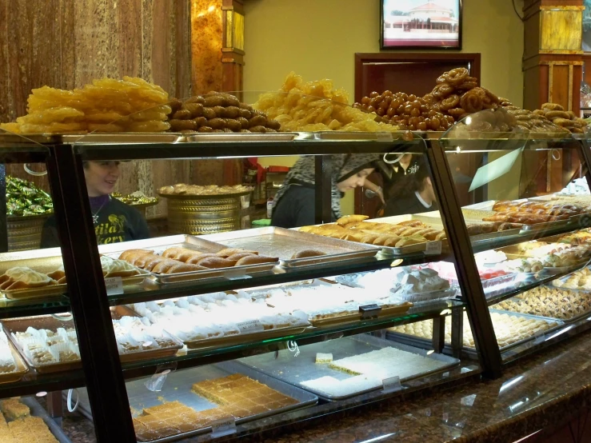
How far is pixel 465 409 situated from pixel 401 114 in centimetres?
151

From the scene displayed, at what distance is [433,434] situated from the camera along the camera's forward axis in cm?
190

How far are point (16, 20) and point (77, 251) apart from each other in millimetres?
3953

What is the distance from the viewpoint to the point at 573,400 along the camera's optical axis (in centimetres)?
223

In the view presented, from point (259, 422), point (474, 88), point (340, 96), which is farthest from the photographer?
point (474, 88)

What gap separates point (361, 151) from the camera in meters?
2.35

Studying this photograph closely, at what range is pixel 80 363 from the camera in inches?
66.6

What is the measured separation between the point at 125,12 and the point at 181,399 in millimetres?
4243

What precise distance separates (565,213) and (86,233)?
230cm

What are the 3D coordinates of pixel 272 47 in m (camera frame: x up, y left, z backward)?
(1.97, 0.26, -7.75)

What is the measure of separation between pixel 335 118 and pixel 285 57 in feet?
17.6

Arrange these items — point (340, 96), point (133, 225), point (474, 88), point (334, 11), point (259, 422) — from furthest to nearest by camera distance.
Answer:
point (334, 11) > point (474, 88) > point (340, 96) > point (133, 225) > point (259, 422)

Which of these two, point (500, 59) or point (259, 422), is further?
point (500, 59)

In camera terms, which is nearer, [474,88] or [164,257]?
[164,257]

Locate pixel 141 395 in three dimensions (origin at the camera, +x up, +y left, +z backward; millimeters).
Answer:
(-549, 485, -2162)

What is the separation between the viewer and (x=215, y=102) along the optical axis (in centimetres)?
233

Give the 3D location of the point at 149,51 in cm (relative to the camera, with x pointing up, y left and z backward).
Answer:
(147, 126, -591)

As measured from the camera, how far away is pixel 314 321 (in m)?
2.18

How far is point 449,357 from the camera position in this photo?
2.45 meters

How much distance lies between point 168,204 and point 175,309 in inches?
14.3

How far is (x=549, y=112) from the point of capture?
12.8ft

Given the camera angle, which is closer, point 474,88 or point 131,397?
point 131,397

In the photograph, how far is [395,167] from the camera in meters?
2.69
